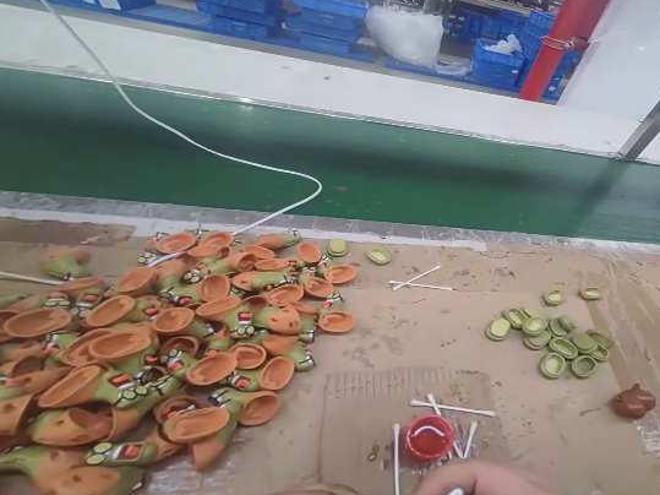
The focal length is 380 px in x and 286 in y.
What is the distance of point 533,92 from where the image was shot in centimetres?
165.8

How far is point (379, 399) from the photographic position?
0.361 meters

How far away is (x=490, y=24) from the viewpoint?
170.74 inches

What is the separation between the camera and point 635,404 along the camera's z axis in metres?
0.310

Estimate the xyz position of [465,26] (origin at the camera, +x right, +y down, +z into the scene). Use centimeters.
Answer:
(158.7, -363.0, 423.4)

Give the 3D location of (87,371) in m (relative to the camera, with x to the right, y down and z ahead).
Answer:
(-0.158, 0.113, 0.354)

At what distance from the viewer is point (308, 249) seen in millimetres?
484

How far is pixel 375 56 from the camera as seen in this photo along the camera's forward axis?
317.2 cm

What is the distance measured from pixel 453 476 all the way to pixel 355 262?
1.065 ft

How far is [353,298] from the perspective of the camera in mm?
452

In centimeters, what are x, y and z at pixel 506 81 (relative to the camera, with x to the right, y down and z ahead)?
(146.5, -191.0, 291.6)

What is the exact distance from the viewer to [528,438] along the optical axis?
32.0 centimetres

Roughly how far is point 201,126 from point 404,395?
2.152ft

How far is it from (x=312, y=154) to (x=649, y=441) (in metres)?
0.691

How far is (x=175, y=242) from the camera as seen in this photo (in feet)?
1.623
